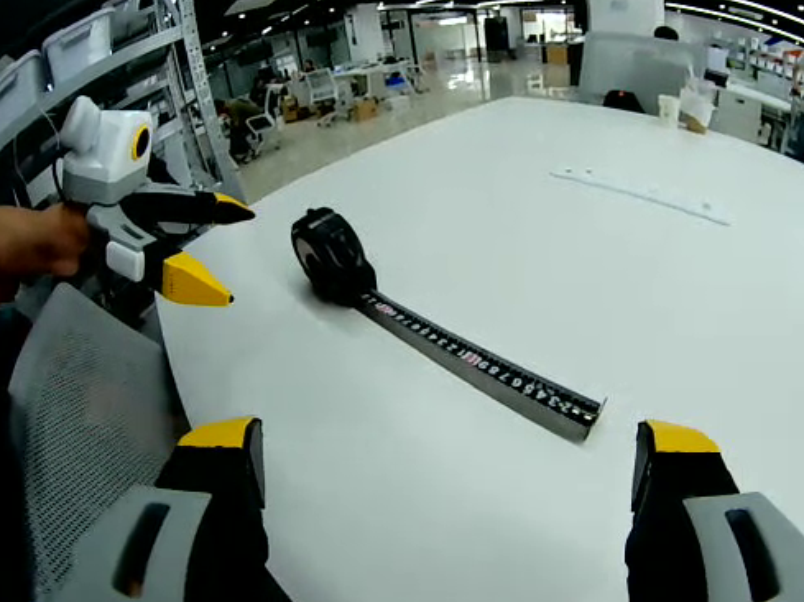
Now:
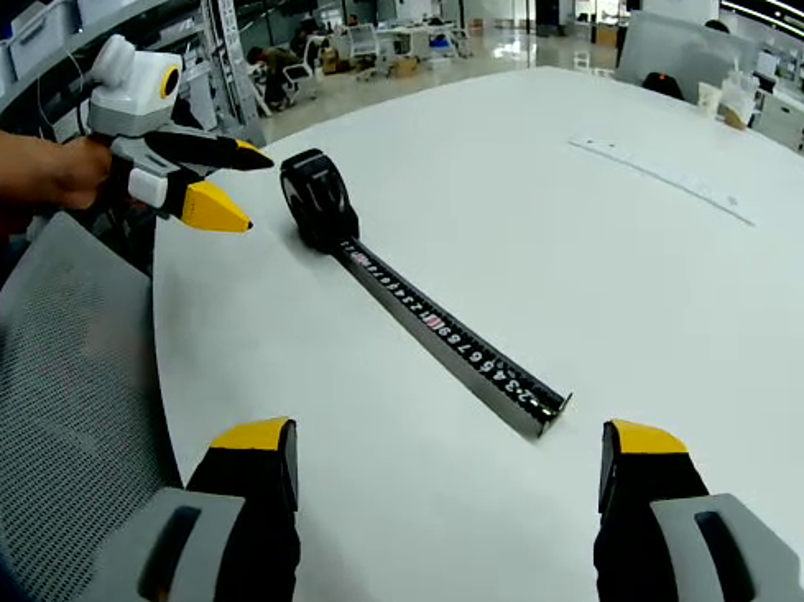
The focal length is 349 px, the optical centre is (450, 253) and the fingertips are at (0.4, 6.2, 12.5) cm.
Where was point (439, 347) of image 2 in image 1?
[482, 380]
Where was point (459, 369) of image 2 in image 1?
[505, 396]
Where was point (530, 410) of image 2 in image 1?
[574, 418]
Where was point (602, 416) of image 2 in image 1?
[637, 418]
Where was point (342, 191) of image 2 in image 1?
[358, 247]
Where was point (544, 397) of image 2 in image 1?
[583, 405]
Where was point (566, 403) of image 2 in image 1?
[603, 407]
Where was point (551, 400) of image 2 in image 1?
[590, 407]
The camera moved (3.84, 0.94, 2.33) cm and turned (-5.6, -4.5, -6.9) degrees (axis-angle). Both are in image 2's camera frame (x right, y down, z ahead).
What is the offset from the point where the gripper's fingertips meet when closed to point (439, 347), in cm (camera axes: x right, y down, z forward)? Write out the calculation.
In image 1: (482, 380)
Lens distortion: small
Corrected for the turn = (482, 380) rotated by (5.6, 4.5, 6.9) degrees = (495, 348)
Shift in x = 495 - 439 = 56 px
Pixels from centre = 495 - 450 = 45 px
Depth = (focal length * move right - pixels from centre * move ahead) / shift = (349 * 3.84 - 45 * 2.33) / 56 = (1340.16 - 104.85) / 56 = 1235.31 / 56 = 22.1 cm
Right of the camera = (x - centre x) * depth / focal length = (439 - 450) * 22.1 / 349 = -0.7 cm
Down from the camera = (y - centre y) * depth / focal length = (347 - 253) * 22.1 / 349 = 6.0 cm
Offset = (right, down, depth) - fingertips = (-0.7, 6.0, 22.1) - (0.4, 6.2, 12.5) = (-1.1, -0.2, 9.6) cm
Between the fingers? no
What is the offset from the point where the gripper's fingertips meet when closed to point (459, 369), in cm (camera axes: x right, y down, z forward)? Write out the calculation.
In image 1: (505, 396)
Lens distortion: small
Corrected for the turn = (505, 396) rotated by (5.6, 4.5, 6.9) degrees = (516, 366)
Shift in x = 516 - 459 = 57 px
Pixels from centre = 516 - 450 = 66 px
Depth = (focal length * move right - pixels from centre * move ahead) / shift = (349 * 3.84 - 66 * 2.33) / 57 = (1340.16 - 153.78) / 57 = 1186.38 / 57 = 20.8 cm
Right of the camera ≈ 0.6 cm
Down from the camera ≈ 7.2 cm
Offset = (right, down, depth) - fingertips = (0.6, 7.2, 20.8) - (0.4, 6.2, 12.5) = (0.2, 1.0, 8.3) cm
Between the fingers? no
